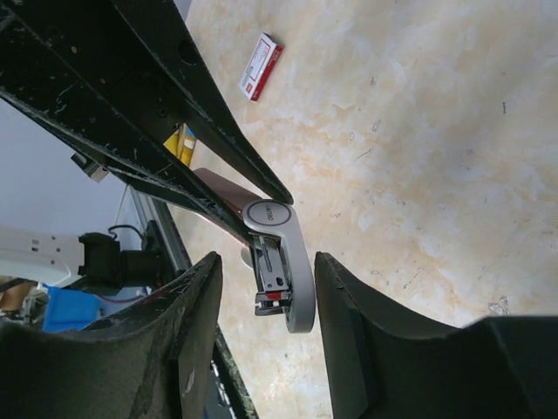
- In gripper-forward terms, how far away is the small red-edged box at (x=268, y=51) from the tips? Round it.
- about 30 cm
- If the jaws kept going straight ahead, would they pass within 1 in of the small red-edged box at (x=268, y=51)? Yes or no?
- no
